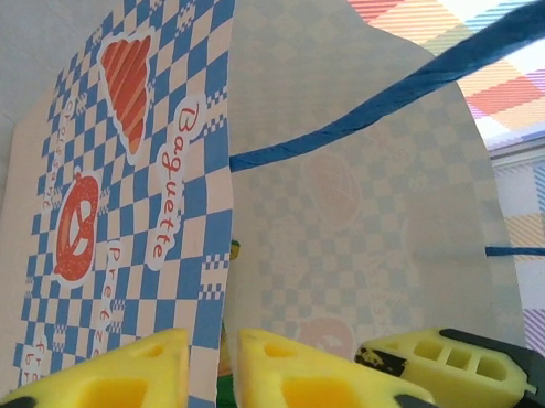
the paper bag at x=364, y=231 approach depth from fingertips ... 0.18 meters.
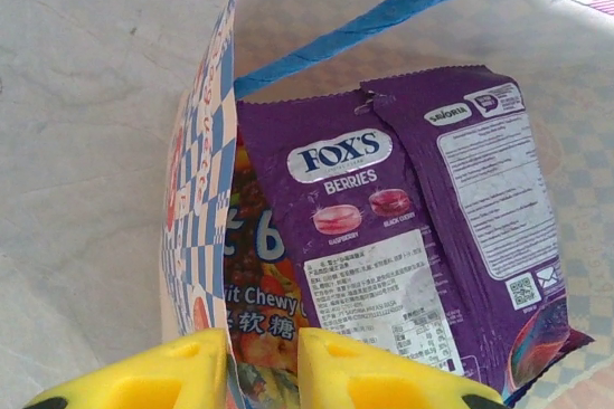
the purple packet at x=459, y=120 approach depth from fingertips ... 0.11 meters.
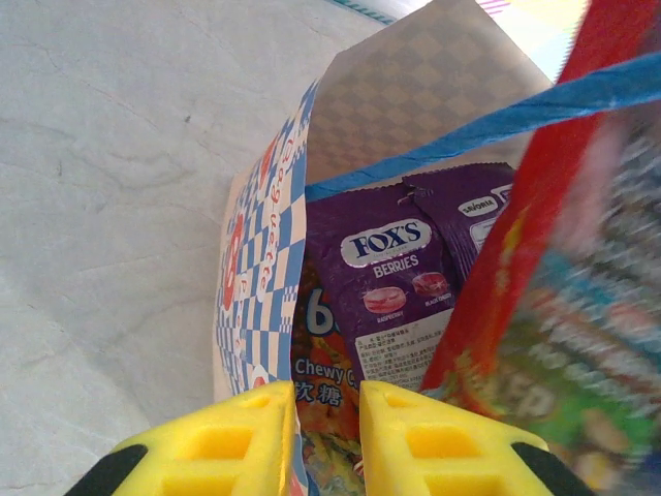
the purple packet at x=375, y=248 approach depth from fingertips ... 0.09 meters.
